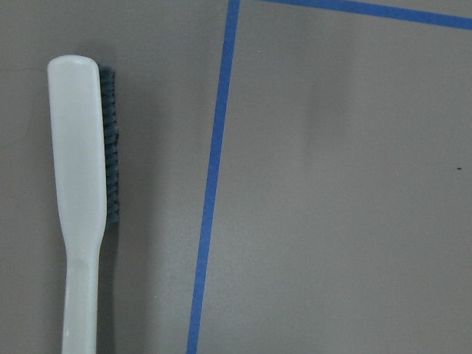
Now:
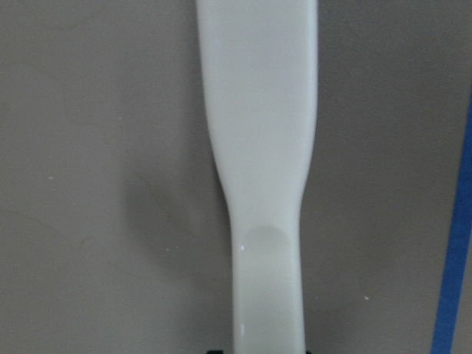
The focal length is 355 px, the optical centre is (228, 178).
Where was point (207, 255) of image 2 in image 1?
hidden
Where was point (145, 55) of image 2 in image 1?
[42, 165]
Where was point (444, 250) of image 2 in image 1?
[194, 273]
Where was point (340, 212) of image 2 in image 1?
[142, 251]
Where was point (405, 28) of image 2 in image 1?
[173, 164]
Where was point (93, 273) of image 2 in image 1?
[6, 279]
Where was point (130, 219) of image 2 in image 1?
[29, 250]
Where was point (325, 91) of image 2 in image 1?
[134, 191]
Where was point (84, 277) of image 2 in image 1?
[1, 281]
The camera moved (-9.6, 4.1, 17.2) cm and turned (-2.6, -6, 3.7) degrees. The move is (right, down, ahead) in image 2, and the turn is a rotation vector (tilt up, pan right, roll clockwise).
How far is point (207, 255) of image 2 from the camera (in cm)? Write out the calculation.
Match in image 1: hidden, so can't triangulate
Depth by eye ≈ 18.3 cm
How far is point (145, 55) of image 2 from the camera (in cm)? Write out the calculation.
Match in image 1: (42, 165)
Lens distortion: small
Corrected for the turn = (42, 165) rotated by (2.6, 6, -3.7) degrees = (86, 160)
Shift in y = 160 − 55 = 105 px
Pixels from centre = 160 − 178 = -18 px
Depth = (focal length × move down − pixels from centre × move ahead) / shift = (355 × 4.1 − (-18) × 17.2) / 105 = (1455.5 − (-309.6)) / 105 = 1765.1 / 105 = 16.8 cm
